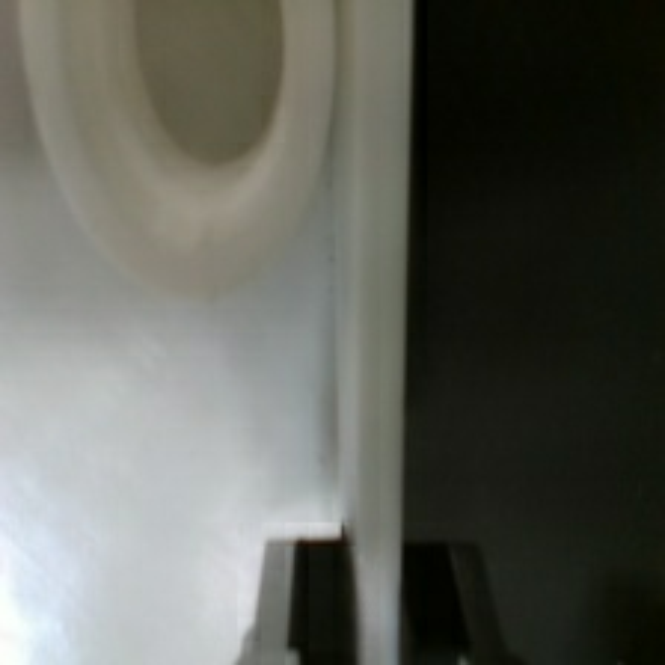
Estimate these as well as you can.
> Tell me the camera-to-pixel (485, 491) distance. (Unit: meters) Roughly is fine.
Roughly 0.11 metres.
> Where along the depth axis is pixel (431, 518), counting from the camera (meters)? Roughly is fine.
Roughly 0.11 metres.
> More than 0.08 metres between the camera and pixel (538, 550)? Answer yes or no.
Yes.
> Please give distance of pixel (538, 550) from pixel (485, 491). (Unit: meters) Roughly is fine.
Roughly 0.02 metres.
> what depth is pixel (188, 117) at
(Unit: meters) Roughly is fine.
Roughly 0.09 metres.
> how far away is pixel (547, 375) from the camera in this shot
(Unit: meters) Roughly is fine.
Roughly 0.10 metres.
